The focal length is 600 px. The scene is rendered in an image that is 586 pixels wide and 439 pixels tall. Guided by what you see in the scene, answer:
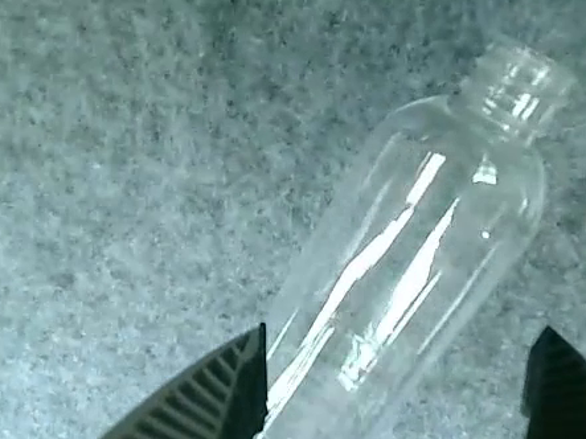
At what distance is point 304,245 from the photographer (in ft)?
0.590

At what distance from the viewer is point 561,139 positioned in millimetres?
150

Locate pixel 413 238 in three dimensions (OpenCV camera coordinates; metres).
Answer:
(0.034, 0.005, 0.166)

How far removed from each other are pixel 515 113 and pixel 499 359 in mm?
78

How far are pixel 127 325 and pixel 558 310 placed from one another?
0.140 m

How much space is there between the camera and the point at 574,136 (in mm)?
149

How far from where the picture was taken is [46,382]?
227 mm

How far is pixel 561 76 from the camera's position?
143 mm

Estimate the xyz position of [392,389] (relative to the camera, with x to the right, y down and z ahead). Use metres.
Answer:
(0.033, 0.056, 0.194)

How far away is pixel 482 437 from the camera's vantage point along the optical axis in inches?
7.67

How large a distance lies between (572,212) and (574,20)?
50 mm

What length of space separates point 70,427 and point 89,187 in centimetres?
10.5

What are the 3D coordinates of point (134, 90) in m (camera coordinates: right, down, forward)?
(-0.045, -0.036, 0.172)

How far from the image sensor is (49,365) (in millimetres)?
223

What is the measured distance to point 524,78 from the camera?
145 mm

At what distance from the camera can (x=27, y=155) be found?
188mm

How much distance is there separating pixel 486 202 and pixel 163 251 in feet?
0.329

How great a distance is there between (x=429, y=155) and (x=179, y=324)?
10.2 centimetres
